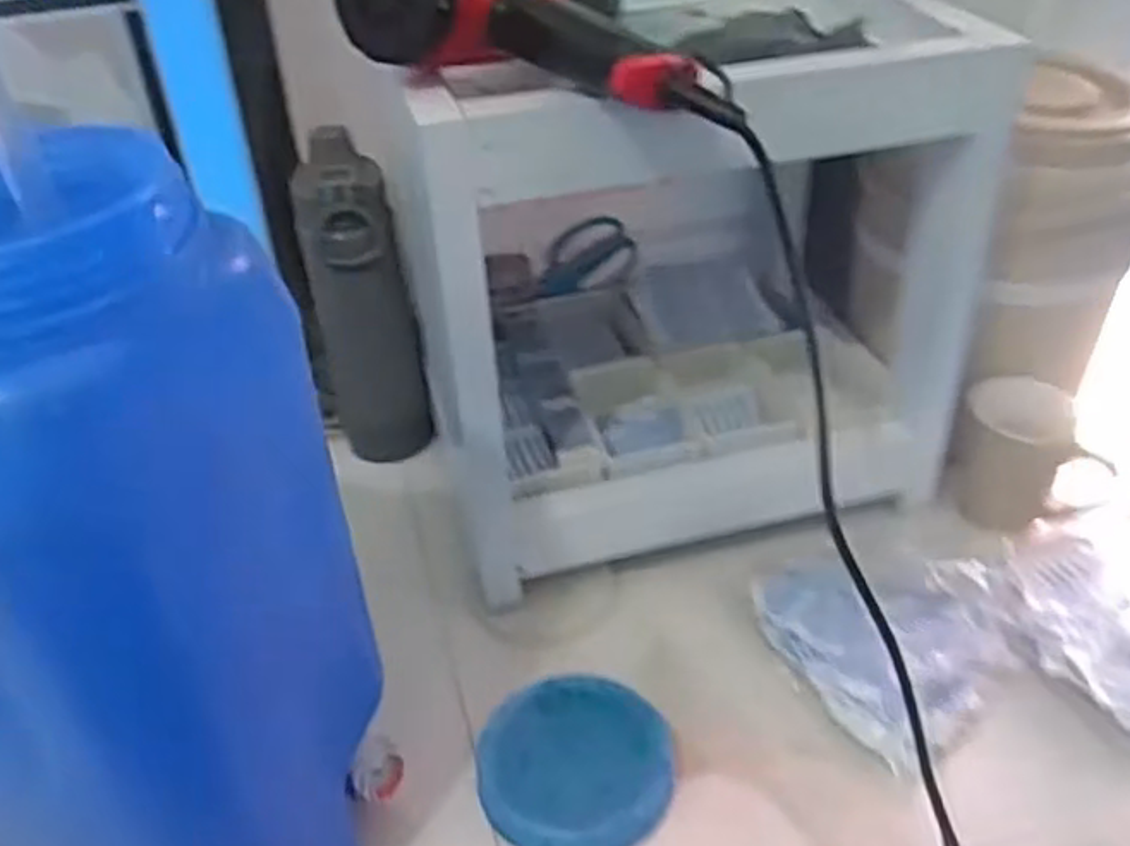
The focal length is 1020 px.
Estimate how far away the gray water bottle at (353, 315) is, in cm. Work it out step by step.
Edges: (328, 124), (396, 462)
Actual size ≈ 27.5 cm
Apparent size = √((396 - 328)² + (462 - 124)²) = 345 px
Depth = focal length × actual size / apparent size = 1020 × 27.5 / 345 = 81.3 cm
